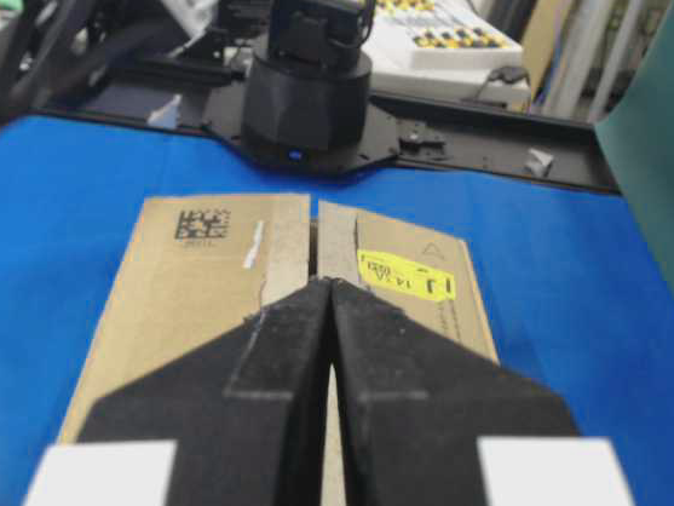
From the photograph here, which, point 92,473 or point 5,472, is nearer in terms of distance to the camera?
point 92,473

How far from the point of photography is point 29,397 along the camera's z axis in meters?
0.474

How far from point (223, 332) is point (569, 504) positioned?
0.315 m

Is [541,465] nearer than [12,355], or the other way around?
[541,465]

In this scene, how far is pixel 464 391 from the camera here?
99mm

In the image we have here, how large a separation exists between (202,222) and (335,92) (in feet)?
1.040

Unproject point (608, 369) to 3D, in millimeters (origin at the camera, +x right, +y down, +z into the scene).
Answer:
(204, 88, 592)

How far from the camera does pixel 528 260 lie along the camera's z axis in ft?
2.305

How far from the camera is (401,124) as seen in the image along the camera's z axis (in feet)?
2.998

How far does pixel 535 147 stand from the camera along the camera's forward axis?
0.928 metres

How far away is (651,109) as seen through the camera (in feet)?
2.666

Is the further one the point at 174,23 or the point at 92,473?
the point at 174,23

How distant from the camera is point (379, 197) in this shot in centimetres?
75.2

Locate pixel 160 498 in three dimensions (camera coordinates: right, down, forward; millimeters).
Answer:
(-18, 25, 79)

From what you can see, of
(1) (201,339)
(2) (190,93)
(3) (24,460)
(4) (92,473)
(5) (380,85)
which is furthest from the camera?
(5) (380,85)

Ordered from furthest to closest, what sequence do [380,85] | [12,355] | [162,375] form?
[380,85] > [12,355] > [162,375]

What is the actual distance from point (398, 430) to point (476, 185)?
0.734 metres

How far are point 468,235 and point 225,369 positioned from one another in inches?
24.80

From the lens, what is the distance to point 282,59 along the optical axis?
736 millimetres

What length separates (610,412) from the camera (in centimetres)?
55.3

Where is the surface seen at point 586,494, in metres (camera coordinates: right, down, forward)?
(0.025, 0.024, 0.079)

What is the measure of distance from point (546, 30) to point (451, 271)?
214.4 centimetres

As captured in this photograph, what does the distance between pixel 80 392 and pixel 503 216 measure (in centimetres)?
50.9
